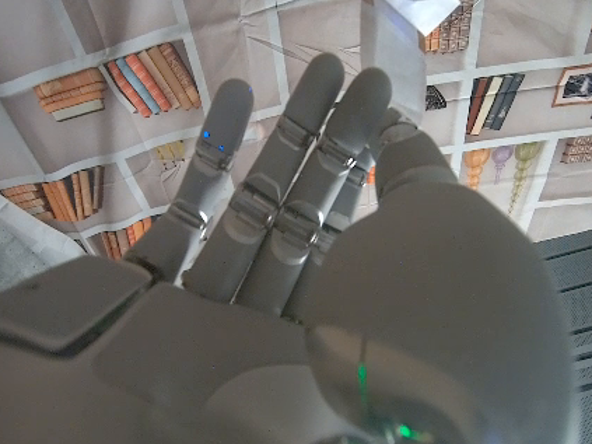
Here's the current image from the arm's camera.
Quick one: depth of the spot at (x=388, y=168)? (in inches) Reply in plain English.
Answer:
Along the camera's viewing axis, the spot at (x=388, y=168) is 3.8 in out.
The spot at (x=539, y=13) closer than 50 in to the lens? Write 1 for yes and 0 for no.
Answer:
1
Give me the depth of the spot at (x=500, y=200). (in inches) Reply in plain English.
Answer:
The camera sees the spot at (x=500, y=200) at a depth of 30.4 in.
What's the range from the camera to the spot at (x=501, y=98)? (in inches) Reply in plain English.
Answer:
The depth of the spot at (x=501, y=98) is 25.6 in.
Which lies at the greater depth: the spot at (x=270, y=109) or the spot at (x=210, y=139)? Reply in plain English.
Answer:
Between the spot at (x=270, y=109) and the spot at (x=210, y=139), the one lying at greater depth is the spot at (x=270, y=109).
Estimate the distance that separates the spot at (x=388, y=168) and the spot at (x=539, y=13). (in inches) Reply in plain English.
Answer:
As the crow flies, the spot at (x=388, y=168) to the spot at (x=539, y=13) is 28.0 in.
